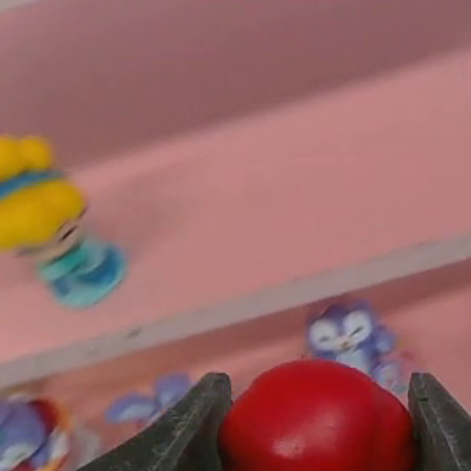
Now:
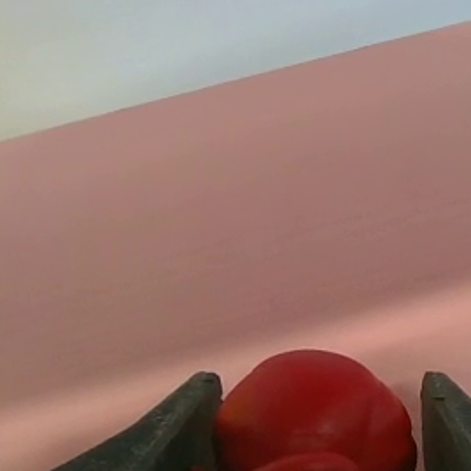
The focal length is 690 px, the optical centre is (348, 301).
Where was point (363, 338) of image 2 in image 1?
[342, 102]
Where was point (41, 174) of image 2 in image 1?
[101, 13]
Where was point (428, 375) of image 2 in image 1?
on the gripper
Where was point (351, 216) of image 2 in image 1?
[334, 27]
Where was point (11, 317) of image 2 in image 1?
[92, 107]
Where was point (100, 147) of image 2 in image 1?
out of view
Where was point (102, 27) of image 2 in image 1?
out of view
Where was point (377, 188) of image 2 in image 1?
[353, 7]
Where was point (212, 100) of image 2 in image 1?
out of view
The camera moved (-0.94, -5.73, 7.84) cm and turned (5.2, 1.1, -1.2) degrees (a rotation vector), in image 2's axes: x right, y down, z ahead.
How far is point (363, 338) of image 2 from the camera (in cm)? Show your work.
Match in image 1: (342, 102)
Lens distortion: small
Corrected for the turn = (342, 102) rotated by (-5.2, -1.1, 1.2) degrees = (332, 168)
Parallax in y = 168 - 338 = -170 px
Pixels from centre = 168 - 301 = -133 px
Depth = (focal length * move down - pixels from centre * move ahead) / parallax = (690 * (-5.73) - (-133) * 7.84) / (-170) = (-3953.7 - (-1042.72)) / (-170) = -2910.98 / (-170) = 17.1 cm
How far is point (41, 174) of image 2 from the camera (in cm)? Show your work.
Match in image 1: (101, 13)
Lens distortion: small
Corrected for the turn = (101, 13) rotated by (-5.2, -1.1, 1.2) degrees = (100, 77)
Parallax in y = 77 - 174 = -97 px
Pixels from centre = 77 - 301 = -224 px
Depth = (focal length * move down - pixels from centre * move ahead) / parallax = (690 * (-5.73) - (-224) * 7.84) / (-97) = (-3953.7 - (-1756.16)) / (-97) = -2197.54 / (-97) = 22.7 cm
